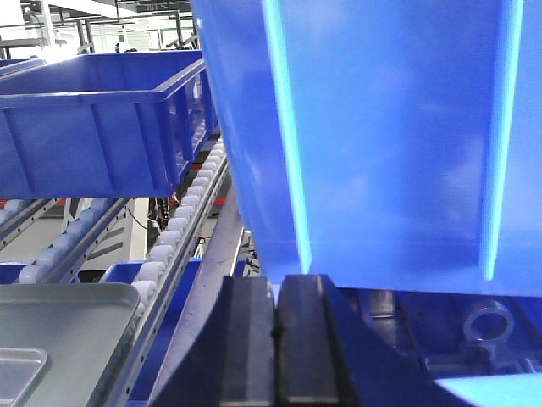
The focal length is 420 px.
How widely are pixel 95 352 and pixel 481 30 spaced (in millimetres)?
373

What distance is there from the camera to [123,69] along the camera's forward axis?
95.0 cm

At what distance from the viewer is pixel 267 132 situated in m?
0.194

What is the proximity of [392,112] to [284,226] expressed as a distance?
79 mm

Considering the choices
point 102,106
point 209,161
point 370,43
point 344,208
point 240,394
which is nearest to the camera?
point 240,394

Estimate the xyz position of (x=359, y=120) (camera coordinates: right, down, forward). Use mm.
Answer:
(38, -29, 179)

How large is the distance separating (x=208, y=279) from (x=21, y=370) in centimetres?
17.4

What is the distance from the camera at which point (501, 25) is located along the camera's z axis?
0.149 meters

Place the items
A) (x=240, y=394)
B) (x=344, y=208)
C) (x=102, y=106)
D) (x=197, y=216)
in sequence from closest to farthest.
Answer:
(x=240, y=394)
(x=344, y=208)
(x=102, y=106)
(x=197, y=216)

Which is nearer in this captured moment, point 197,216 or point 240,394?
point 240,394

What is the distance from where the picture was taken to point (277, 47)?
16.5 cm

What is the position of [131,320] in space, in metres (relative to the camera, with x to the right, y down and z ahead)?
(-0.137, 0.129, 0.416)

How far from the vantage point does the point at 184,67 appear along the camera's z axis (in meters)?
0.939

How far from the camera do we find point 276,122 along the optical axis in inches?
7.47

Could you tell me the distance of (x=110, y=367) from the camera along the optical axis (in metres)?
0.363

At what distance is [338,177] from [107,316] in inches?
12.56

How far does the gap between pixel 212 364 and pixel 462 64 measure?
0.143 meters

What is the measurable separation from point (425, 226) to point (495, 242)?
0.098 feet

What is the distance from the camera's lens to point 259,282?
0.349 ft

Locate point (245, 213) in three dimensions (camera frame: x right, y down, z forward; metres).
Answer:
(-0.013, 0.013, 0.222)

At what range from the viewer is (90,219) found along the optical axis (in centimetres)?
68.3

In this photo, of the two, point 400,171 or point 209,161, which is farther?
point 209,161

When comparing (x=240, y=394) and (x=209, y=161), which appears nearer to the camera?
(x=240, y=394)
